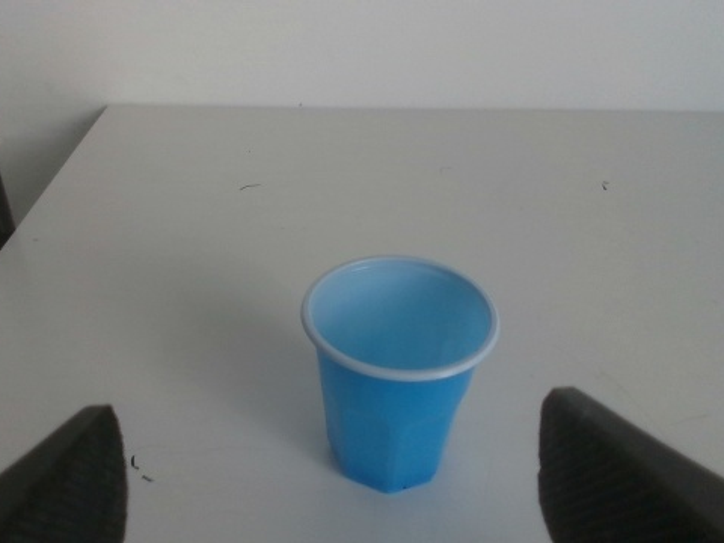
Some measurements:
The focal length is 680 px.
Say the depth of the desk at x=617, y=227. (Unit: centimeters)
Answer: Maybe 47.7 centimeters.
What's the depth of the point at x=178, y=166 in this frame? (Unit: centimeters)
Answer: About 53.7 centimeters from the camera.
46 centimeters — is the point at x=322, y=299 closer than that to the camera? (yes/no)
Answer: Yes.
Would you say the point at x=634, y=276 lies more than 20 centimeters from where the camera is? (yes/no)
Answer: Yes.
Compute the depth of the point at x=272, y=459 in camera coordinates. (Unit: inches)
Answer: That's 11.8 inches.
